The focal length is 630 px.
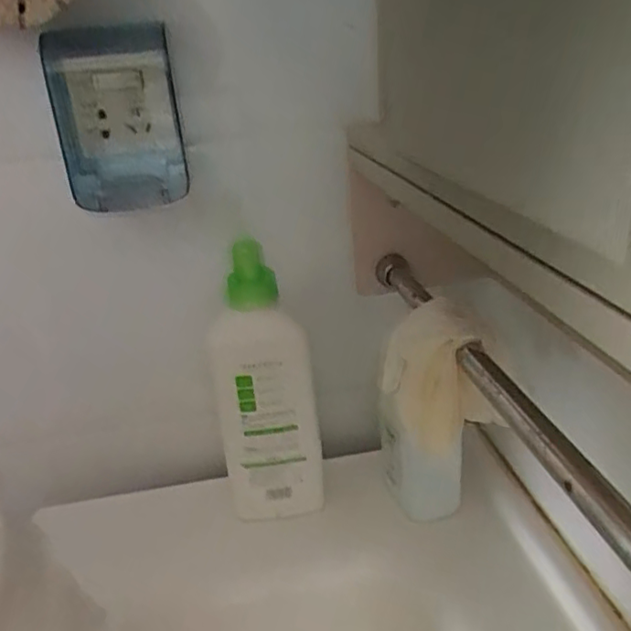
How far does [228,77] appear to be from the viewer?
0.596m

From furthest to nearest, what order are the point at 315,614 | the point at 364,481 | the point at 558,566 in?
the point at 364,481, the point at 315,614, the point at 558,566

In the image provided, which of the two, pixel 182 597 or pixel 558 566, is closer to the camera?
pixel 558 566

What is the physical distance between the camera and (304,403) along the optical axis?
1.916 ft

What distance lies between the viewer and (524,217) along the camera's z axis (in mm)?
216

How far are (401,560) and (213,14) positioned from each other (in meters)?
0.530

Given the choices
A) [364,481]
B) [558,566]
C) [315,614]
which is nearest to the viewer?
[558,566]

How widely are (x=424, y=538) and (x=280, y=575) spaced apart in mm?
145

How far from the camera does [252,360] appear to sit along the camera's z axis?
559mm

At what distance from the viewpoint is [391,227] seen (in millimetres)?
539

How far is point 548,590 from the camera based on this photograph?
1.705 ft

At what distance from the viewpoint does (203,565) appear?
625mm

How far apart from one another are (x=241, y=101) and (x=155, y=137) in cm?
9.7

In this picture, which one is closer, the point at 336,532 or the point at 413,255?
the point at 413,255

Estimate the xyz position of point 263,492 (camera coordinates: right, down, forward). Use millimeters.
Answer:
(-52, 180, 635)

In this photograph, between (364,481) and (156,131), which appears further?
(364,481)

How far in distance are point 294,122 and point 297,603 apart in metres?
0.450

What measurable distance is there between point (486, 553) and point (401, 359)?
226mm

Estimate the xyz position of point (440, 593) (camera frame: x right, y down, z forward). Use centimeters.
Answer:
(11.2, 25.0, 56.2)

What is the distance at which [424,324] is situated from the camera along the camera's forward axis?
43.1 cm

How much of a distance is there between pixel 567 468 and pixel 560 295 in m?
0.113

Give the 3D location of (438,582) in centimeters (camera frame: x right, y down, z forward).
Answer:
(11.2, 24.3, 56.9)

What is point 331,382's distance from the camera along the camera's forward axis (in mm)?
727
